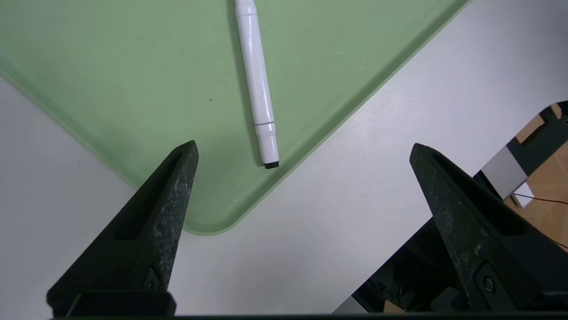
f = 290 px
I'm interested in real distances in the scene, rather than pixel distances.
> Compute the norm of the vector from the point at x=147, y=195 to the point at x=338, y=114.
Approximately 7.5 inches
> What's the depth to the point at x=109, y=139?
Approximately 8.7 inches
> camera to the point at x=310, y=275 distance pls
Approximately 10.7 inches
